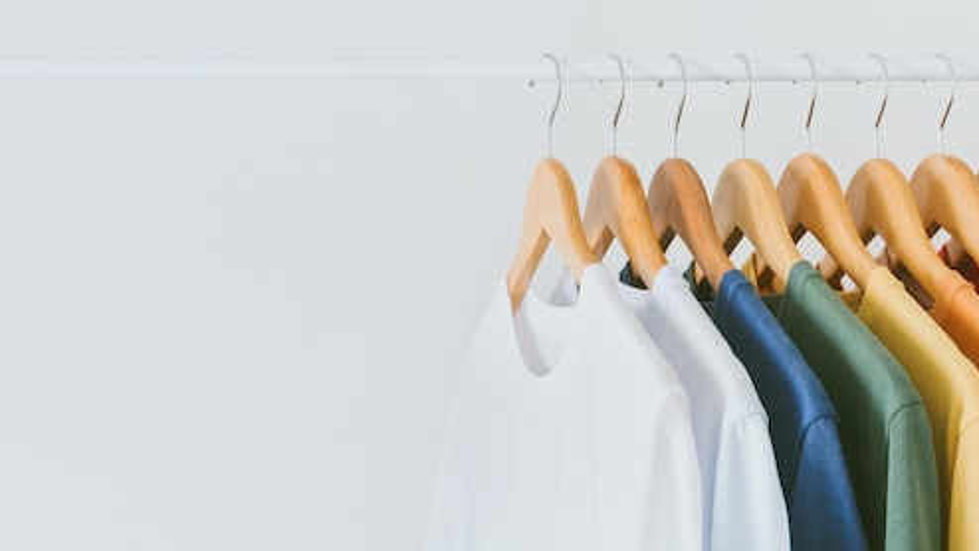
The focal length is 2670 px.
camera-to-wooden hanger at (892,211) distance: 2.28 m
